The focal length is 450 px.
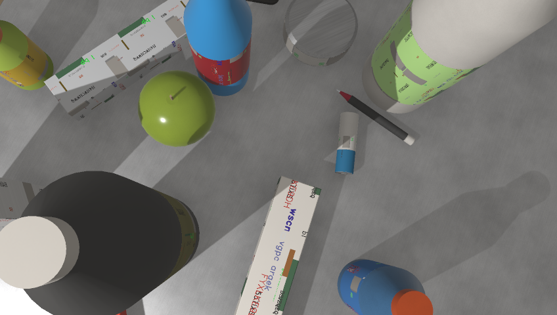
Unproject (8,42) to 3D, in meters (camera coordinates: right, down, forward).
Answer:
(-0.257, -0.109, 0.426)

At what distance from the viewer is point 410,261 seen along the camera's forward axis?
0.515m

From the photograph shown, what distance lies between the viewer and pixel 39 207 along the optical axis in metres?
0.234

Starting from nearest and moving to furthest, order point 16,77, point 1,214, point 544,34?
point 1,214 < point 16,77 < point 544,34

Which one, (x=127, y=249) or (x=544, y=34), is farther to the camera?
(x=544, y=34)

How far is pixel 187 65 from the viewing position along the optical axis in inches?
20.73

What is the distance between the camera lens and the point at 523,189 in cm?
53.9

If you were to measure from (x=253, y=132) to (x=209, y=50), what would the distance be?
0.148 metres

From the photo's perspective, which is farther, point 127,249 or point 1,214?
point 1,214

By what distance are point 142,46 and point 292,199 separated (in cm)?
23.4

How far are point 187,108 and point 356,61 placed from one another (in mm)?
222

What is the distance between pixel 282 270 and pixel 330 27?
0.276 meters

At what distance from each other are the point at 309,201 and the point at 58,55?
331mm

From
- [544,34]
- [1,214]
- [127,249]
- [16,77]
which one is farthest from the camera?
[544,34]

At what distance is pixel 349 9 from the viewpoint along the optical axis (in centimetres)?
51.7

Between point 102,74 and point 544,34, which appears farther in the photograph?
point 544,34

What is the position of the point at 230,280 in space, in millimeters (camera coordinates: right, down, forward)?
(-52, 136, 494)

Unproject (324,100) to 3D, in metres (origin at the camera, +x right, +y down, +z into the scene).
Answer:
(0.055, -0.068, 0.535)

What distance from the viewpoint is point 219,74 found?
44.9cm

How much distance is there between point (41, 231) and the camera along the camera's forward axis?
0.624 ft

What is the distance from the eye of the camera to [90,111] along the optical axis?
0.505 metres

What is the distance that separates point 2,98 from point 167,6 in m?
0.212

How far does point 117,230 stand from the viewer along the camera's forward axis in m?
0.235
